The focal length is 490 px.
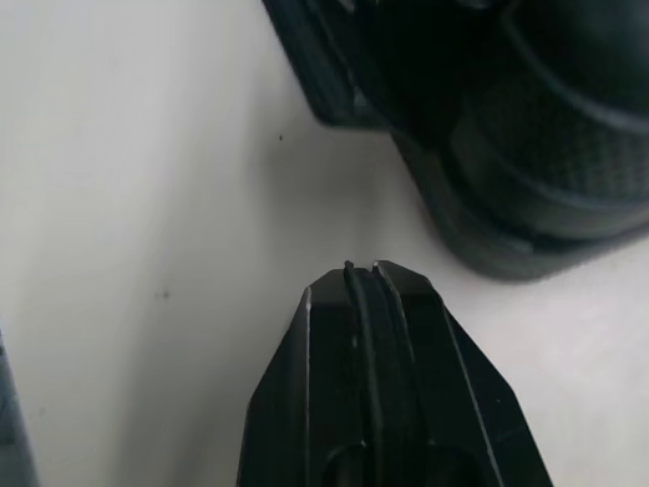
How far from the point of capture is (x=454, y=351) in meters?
0.066

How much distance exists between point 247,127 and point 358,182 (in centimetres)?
3.0

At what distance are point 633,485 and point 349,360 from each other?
59 mm

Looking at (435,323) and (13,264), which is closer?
(435,323)

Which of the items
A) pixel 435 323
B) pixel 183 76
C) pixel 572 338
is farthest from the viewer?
pixel 183 76

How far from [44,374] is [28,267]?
2.5 cm

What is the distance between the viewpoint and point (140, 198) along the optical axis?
11.3 centimetres

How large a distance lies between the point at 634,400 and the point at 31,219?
0.130 metres

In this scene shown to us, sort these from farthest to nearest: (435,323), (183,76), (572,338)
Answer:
(183,76), (572,338), (435,323)

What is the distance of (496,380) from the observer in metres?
0.066

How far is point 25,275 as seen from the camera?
106mm

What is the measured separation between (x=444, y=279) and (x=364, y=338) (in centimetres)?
3.5

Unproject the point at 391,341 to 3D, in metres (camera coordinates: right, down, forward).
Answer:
(0.009, 0.013, 0.067)

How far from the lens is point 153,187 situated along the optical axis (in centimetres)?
11.4

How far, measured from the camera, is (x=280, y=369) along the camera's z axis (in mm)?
67

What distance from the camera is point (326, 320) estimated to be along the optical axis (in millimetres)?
69

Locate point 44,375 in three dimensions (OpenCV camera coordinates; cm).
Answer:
(-5.6, 2.6, 9.8)

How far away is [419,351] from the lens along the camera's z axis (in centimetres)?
6.6

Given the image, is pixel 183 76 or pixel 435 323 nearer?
pixel 435 323

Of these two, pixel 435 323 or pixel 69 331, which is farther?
pixel 69 331

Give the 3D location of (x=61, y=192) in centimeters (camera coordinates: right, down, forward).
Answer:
(-6.1, -1.2, 11.3)

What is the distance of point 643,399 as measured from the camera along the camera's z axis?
87 mm
